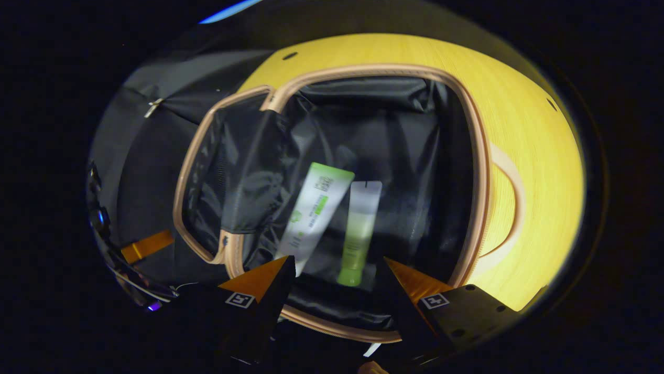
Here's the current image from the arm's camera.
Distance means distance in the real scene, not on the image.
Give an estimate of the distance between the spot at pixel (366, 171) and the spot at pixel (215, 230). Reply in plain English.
It comes to 270 mm.
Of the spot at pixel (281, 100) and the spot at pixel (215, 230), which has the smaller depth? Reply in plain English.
It's the spot at pixel (281, 100).
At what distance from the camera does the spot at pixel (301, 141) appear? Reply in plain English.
I'd say 237 mm.
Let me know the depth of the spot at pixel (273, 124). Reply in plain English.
Depth: 194 mm.
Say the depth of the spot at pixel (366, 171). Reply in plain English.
Looks like 202 mm.
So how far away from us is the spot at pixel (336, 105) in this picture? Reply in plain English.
It's 222 mm away.
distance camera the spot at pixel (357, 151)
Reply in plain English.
About 211 mm.
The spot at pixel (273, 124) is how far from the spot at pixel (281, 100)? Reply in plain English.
I get 41 mm.
